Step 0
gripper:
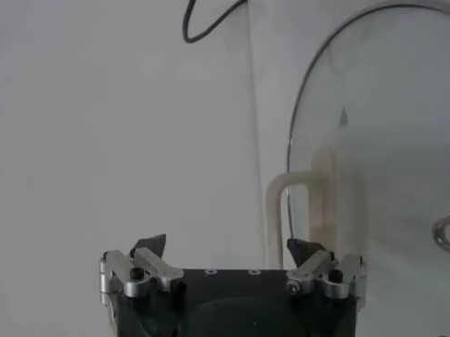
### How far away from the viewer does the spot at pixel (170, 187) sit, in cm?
It's roughly 47.7 centimeters from the lens.

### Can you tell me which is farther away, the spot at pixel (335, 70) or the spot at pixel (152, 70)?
The more distant is the spot at pixel (152, 70).

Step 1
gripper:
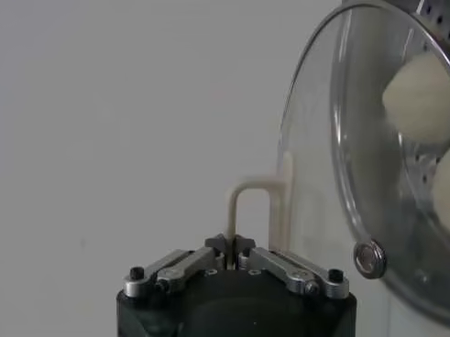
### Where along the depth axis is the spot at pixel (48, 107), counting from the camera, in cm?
The spot at pixel (48, 107) sits about 54.5 centimeters away.

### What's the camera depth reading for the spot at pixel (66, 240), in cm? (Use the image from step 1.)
The depth is 57.5 centimeters.

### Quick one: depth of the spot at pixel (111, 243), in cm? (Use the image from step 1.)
Roughly 57.7 centimeters.

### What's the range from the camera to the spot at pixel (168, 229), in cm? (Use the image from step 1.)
57.2 centimeters from the camera.

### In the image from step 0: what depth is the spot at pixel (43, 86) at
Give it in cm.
Depth: 43.4 centimeters.

